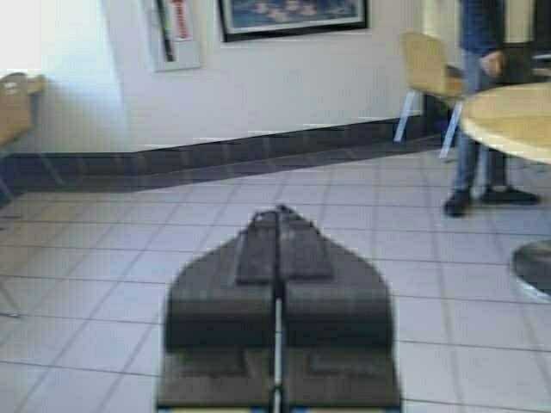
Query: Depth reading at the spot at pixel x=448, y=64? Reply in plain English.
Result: The estimated depth of the spot at pixel x=448, y=64 from the camera is 10.3 feet.
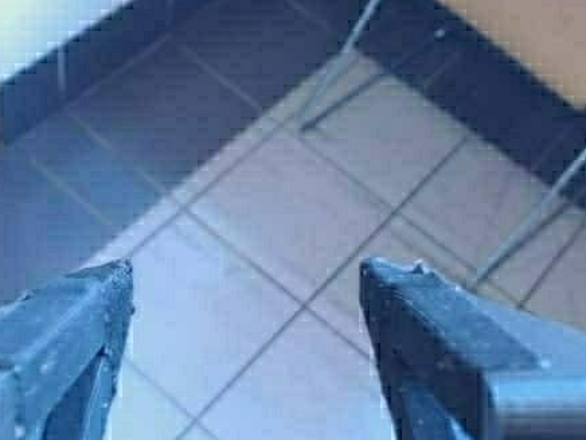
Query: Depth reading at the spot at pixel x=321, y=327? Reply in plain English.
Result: The estimated depth of the spot at pixel x=321, y=327 from the camera is 4.8 feet.
